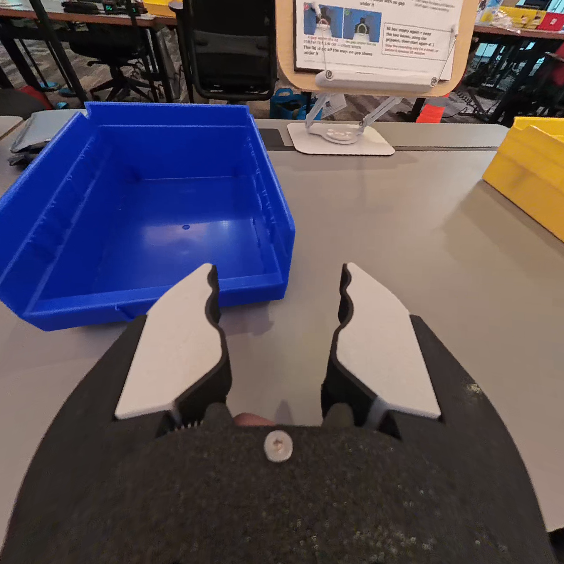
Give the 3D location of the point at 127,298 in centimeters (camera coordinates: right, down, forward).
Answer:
(-12.2, 1.3, 18.6)

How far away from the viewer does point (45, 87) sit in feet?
7.978

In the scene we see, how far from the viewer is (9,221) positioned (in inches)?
6.91

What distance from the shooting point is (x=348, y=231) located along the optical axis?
1.126 feet

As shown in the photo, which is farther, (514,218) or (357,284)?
(514,218)

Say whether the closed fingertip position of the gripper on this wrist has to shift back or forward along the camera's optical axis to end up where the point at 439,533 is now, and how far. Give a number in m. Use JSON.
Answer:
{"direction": "back", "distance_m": 0.105}

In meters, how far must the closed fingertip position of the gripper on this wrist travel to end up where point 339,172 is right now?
0.385

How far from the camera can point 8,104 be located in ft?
3.540

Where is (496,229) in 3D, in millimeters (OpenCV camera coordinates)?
(339, -83, 374)

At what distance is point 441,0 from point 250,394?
63.8cm

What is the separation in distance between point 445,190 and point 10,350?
634mm

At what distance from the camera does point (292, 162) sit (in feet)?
1.523

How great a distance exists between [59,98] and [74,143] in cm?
338.6

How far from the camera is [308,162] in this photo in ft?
1.539

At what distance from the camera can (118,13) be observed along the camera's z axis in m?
1.545

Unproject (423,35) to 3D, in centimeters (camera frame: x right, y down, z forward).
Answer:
(23.3, -40.4, 38.9)

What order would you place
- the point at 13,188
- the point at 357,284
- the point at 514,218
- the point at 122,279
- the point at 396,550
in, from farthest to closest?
the point at 514,218 > the point at 122,279 > the point at 13,188 > the point at 357,284 > the point at 396,550

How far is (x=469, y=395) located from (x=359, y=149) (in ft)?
1.859

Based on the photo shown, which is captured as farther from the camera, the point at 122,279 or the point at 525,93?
the point at 525,93

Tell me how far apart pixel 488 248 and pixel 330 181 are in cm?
26.4

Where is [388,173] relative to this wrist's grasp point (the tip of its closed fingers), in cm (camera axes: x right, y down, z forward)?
(21.0, -20.3, 32.1)

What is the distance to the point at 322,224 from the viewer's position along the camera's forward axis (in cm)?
34.9

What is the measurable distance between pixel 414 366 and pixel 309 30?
494 millimetres

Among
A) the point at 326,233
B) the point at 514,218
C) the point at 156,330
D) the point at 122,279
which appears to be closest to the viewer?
the point at 156,330

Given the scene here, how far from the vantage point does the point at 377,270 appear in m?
0.299

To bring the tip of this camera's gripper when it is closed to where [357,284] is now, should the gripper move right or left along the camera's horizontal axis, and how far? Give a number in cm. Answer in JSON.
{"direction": "right", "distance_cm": 3.5}

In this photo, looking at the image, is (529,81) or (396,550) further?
(529,81)
